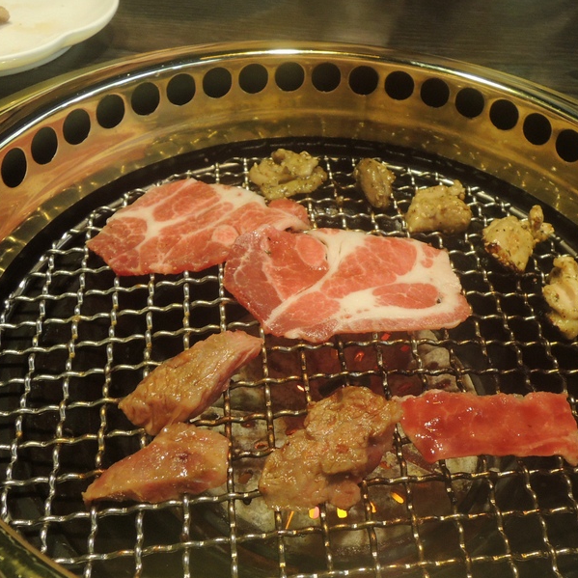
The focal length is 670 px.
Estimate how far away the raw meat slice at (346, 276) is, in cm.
31.3
